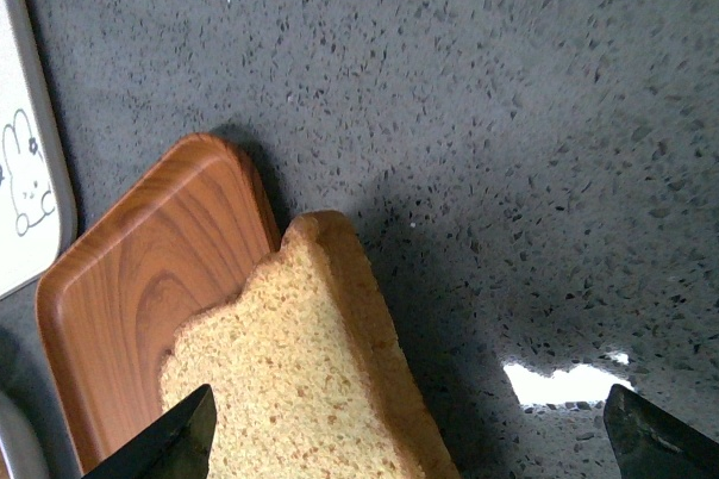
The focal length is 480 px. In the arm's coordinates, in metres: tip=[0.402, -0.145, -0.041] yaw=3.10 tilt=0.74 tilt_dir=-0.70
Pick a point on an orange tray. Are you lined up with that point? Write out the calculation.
Orange tray: at (179, 243)
Going straight down, the gripper lands at: (489, 352)
Gap right in the image ≈ -0.147 m
Gap up in the image ≈ 0.031 m
Image right, in the arm's axes = (cos(yaw), sin(yaw)) = (cos(3.10), sin(3.10)) = (-0.999, 0.042)
Image up, in the arm's axes = (-sin(yaw), cos(yaw)) = (-0.042, -0.999)
Move = gap right * image right + gap up * image up = -0.147 * (-0.999, 0.042) + 0.031 * (-0.042, -0.999) = (0.146, -0.037) m
New position = tip + move = (0.402, -0.145) + (0.146, -0.037) = (0.548, -0.182) m
Distance to move = sqrt(0.146^2 + (-0.037)^2) = 0.151 m
Lined up (within 0.02 m)? 0.151 >= 0.02, so no
